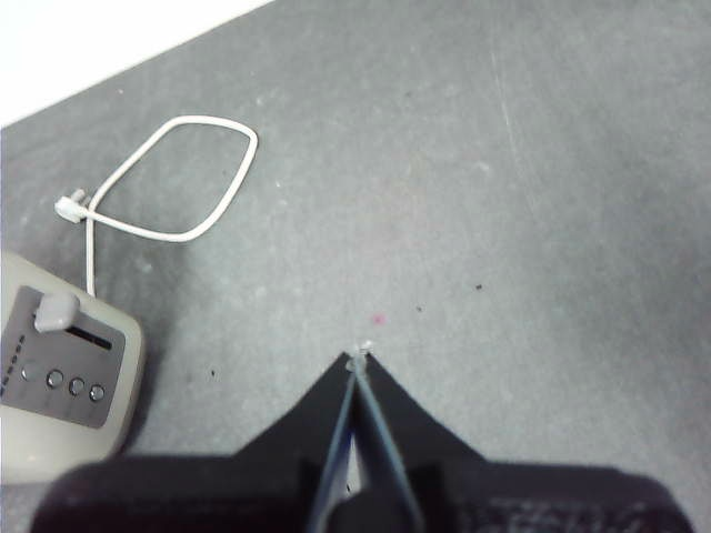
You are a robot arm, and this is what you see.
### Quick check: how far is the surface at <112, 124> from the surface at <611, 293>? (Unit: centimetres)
64.4

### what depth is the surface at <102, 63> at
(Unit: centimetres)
73.2

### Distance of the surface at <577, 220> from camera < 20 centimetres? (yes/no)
no

